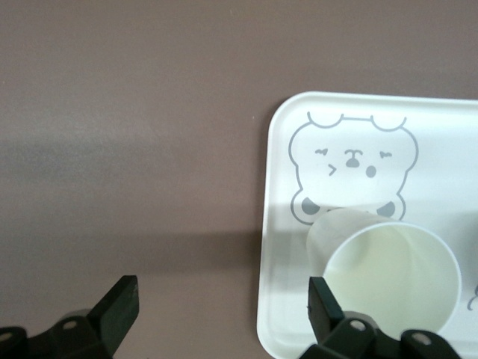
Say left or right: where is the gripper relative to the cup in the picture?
left
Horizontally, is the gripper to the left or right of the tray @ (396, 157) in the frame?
left
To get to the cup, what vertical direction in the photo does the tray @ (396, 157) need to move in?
down
